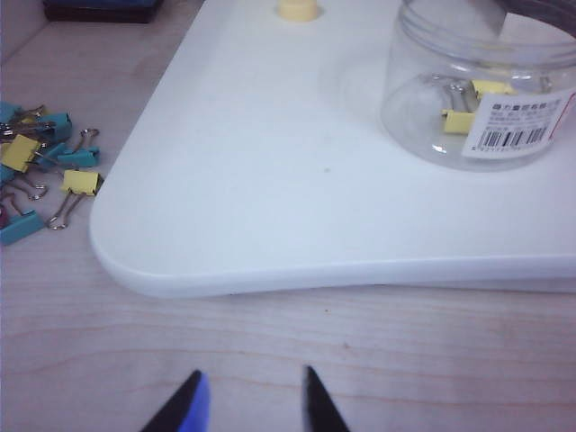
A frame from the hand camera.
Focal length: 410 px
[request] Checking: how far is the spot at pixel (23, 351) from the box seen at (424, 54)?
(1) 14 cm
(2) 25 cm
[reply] (2)
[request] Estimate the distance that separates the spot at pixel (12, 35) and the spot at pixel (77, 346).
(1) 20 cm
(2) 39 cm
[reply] (2)
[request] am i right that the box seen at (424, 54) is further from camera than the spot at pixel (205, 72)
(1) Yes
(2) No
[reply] (2)
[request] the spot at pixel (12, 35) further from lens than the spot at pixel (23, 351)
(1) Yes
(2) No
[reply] (1)
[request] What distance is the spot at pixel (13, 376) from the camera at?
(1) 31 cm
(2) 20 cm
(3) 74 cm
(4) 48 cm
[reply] (2)
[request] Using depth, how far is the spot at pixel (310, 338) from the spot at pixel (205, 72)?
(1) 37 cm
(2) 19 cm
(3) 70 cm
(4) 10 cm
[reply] (2)
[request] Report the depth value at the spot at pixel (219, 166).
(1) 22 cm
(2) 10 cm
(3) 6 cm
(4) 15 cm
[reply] (1)
